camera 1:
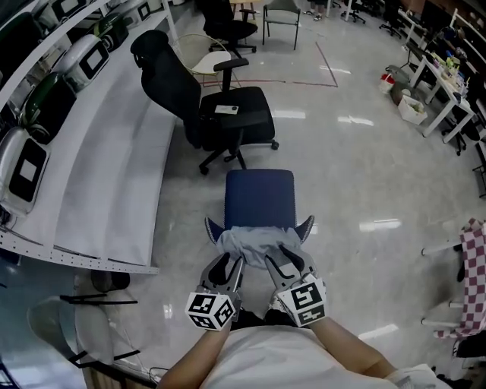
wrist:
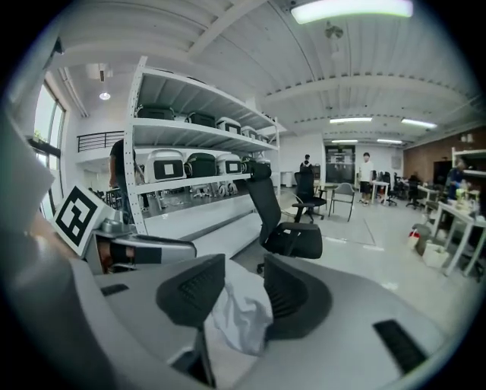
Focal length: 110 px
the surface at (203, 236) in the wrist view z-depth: 151 cm.
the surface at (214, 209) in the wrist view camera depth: 126 cm.
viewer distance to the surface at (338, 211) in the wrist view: 236 cm.
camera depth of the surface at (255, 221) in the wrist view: 196 cm.
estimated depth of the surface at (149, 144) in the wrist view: 93 cm.
